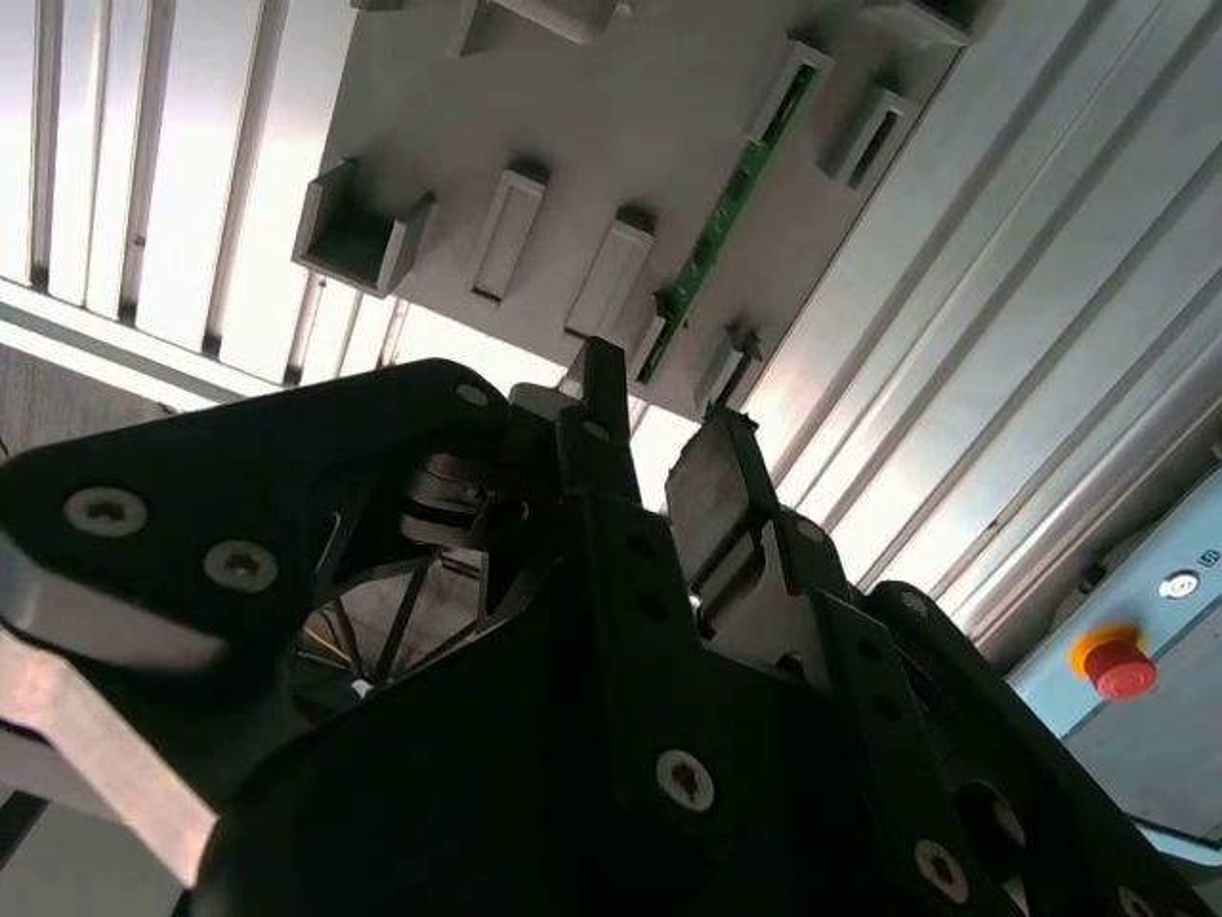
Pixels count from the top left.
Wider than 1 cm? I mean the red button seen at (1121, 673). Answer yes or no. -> yes
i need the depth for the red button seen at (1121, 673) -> roughly 36.4 cm
